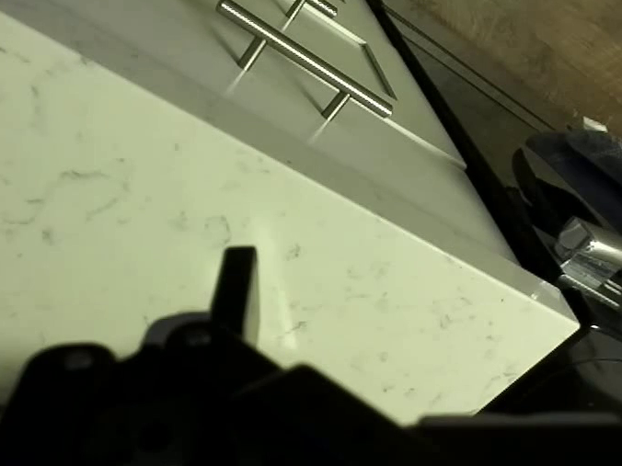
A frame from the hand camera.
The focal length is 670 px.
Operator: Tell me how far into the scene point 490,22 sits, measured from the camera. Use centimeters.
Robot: 134.1 centimeters
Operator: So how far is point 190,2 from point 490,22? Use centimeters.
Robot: 97.3 centimeters
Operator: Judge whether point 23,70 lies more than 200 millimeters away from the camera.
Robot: Yes
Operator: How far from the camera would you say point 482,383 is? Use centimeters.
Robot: 51.1 centimeters
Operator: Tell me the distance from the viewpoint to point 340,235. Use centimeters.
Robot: 40.0 centimeters
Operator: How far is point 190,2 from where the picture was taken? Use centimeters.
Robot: 51.6 centimeters
